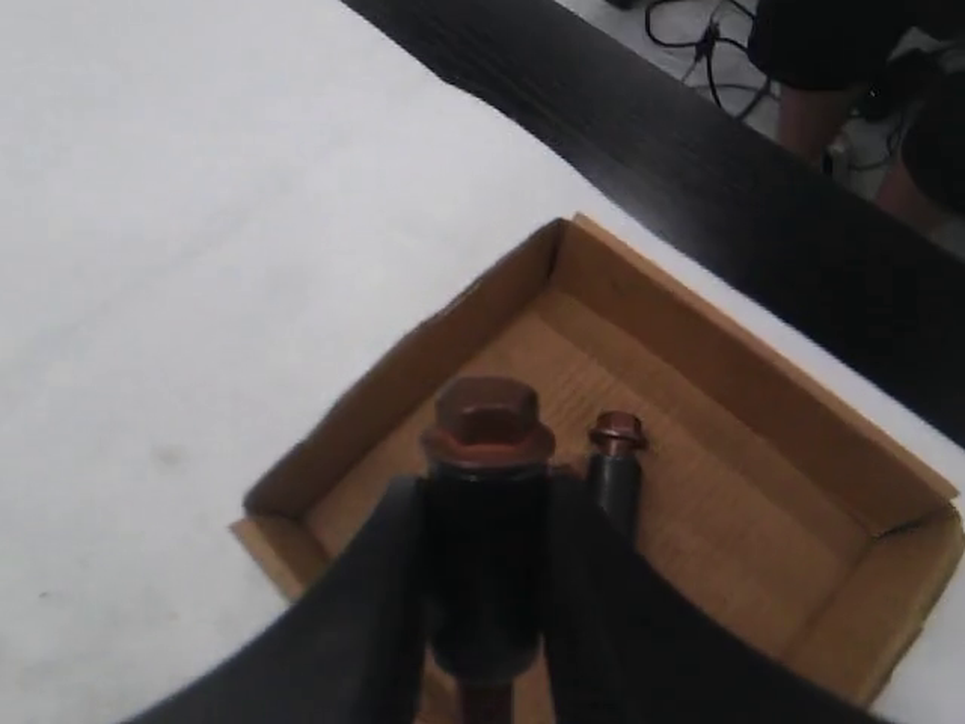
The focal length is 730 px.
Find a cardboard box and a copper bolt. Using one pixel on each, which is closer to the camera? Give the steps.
Cardboard box: pixel (789, 516), depth ≈ 25.4 cm
Copper bolt: pixel (487, 426), depth ≈ 10.4 cm
Compare the depths: 10.4 < 25.4
Closer: copper bolt
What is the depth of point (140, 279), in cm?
29.1
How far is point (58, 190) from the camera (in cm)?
30.9
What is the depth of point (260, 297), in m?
0.289
